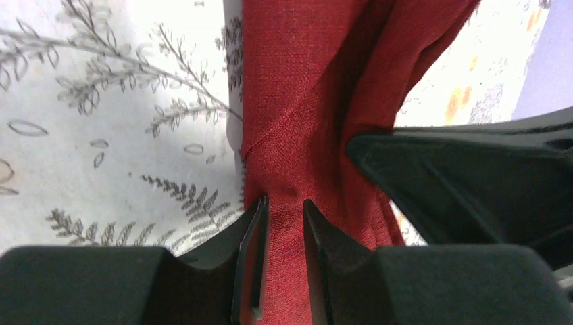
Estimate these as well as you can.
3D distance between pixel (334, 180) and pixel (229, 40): 9cm
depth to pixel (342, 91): 15cm
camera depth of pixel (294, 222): 16cm
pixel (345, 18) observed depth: 13cm
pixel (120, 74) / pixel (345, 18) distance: 9cm
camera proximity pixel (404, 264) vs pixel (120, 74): Pixel (404, 264)
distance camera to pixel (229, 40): 11cm
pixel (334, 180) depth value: 17cm
